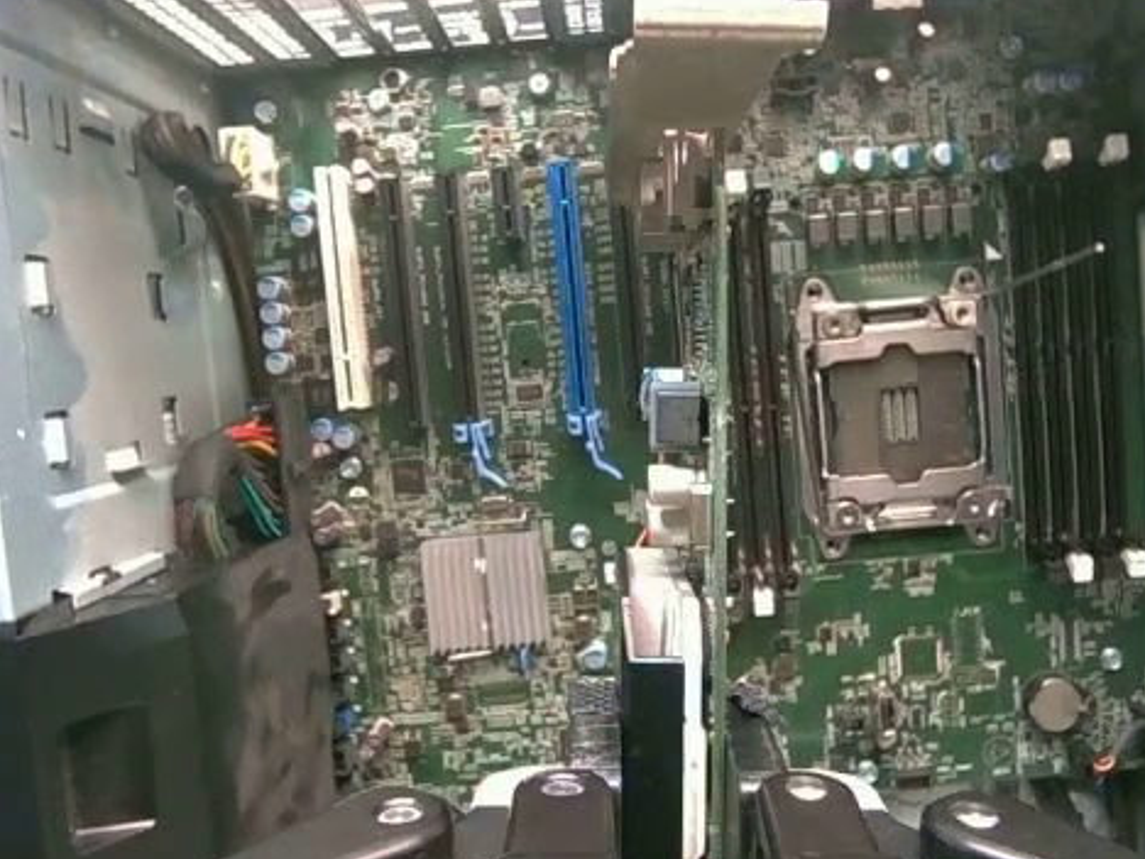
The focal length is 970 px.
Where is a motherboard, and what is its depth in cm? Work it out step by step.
Pixel: (495, 338)
Edges: (311, 441), (1139, 337)
Apparent size = √((1139 − 311)² + (441 − 337)²) = 835 px
Physical size ≈ 30.5 cm
Depth = focal length × physical size / apparent size = 970 × 30.5 / 835 = 35.4 cm
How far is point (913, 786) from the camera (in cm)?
36.3
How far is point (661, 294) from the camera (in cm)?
34.9
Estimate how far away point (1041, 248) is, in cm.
34.8
